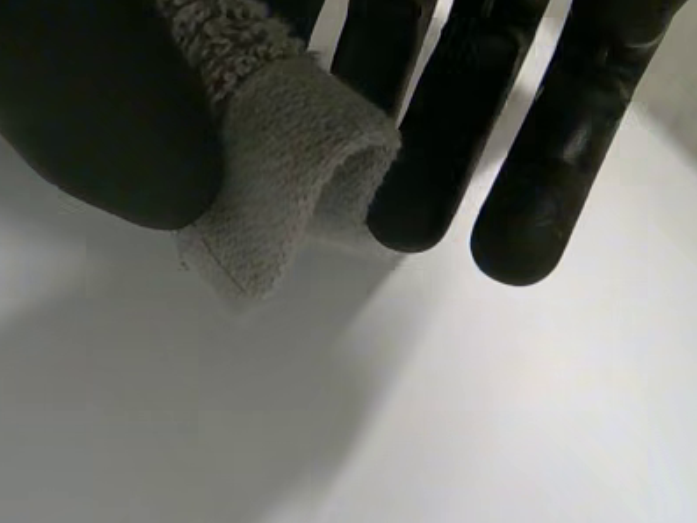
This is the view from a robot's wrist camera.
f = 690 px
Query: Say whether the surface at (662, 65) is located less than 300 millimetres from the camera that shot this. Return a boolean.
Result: False
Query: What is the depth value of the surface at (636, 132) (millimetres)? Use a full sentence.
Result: The surface at (636, 132) lies at roughly 519 millimetres from the camera.
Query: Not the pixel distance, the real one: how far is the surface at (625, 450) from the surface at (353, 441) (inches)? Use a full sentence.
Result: distance from the surface at (625, 450) to the surface at (353, 441) is roughly 4.8 inches
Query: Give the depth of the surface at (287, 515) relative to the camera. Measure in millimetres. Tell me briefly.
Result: The surface at (287, 515) is at a depth of 182 millimetres.
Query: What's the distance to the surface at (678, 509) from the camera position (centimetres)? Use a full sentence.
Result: Looking through the camera, the surface at (678, 509) is about 26.2 centimetres away.
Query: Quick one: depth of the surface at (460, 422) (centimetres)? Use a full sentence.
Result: The camera is separated from the surface at (460, 422) by 23.5 centimetres.
